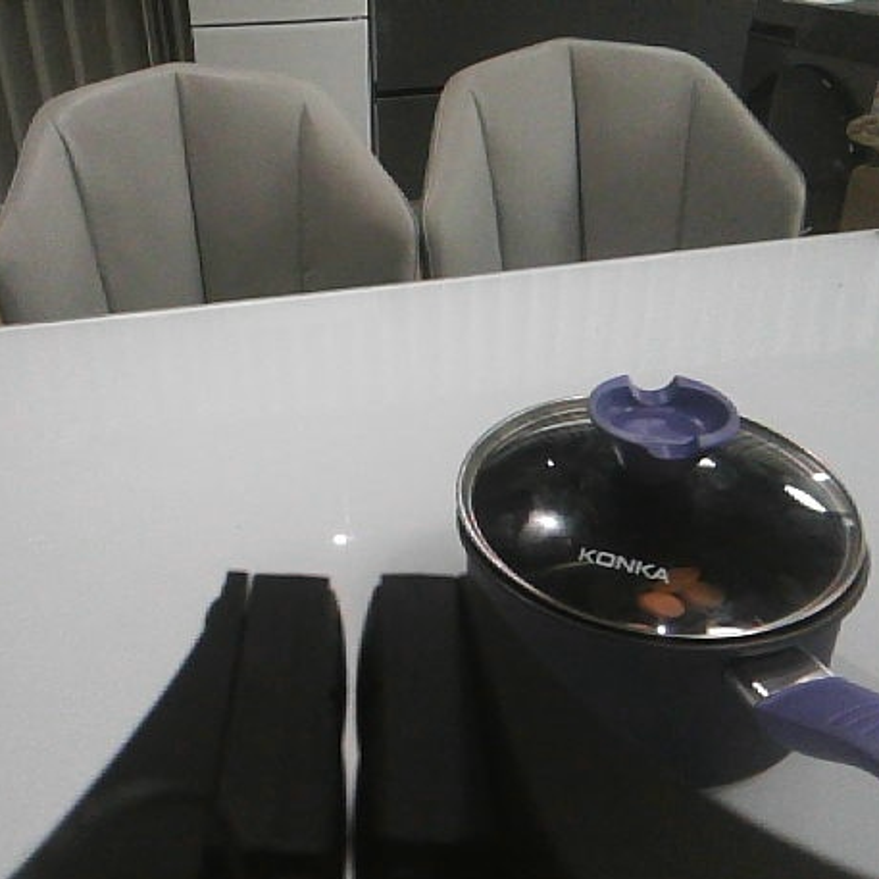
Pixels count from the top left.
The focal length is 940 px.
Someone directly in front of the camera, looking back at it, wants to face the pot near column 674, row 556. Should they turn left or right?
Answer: left
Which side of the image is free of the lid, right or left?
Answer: left
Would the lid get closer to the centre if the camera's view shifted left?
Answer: no
